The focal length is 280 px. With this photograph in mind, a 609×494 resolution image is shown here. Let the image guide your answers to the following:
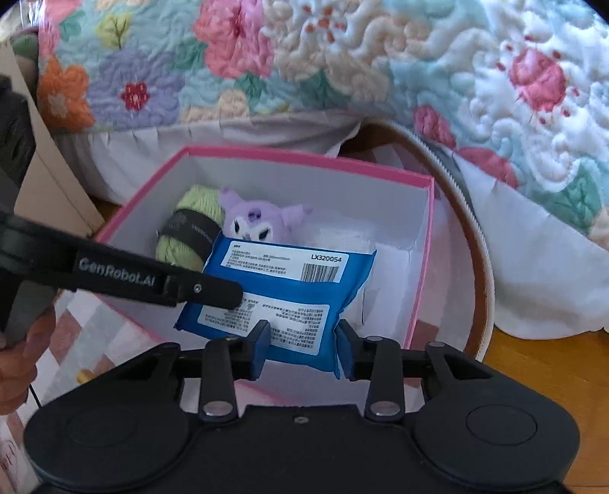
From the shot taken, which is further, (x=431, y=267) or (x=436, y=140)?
(x=431, y=267)

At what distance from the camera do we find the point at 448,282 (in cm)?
25.0

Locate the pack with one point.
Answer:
(290, 288)

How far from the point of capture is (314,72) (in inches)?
8.22

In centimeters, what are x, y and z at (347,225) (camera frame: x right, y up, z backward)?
(4.9, 3.9, -29.2)

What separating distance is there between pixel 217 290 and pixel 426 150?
0.20m

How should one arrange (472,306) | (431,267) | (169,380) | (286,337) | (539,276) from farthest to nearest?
(431,267) > (472,306) > (539,276) > (286,337) > (169,380)

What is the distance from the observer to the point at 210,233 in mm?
270

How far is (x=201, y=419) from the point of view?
0.05 meters

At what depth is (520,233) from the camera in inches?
6.73

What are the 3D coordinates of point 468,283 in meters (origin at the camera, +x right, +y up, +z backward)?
(0.155, -0.019, -0.228)

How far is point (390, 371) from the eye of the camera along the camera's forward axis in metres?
0.07

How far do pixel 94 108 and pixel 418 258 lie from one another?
1.508ft

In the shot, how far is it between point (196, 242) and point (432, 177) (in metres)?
0.22

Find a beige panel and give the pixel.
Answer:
(41,159)

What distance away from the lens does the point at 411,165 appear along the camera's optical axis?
24.7 centimetres

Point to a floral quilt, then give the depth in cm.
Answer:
[342,57], 17.6 cm

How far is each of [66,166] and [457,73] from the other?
18.97 inches

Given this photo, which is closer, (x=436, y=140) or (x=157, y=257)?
(x=436, y=140)

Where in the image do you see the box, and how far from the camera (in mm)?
[304,157], 247 mm

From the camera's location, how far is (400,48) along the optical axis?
13.9 cm
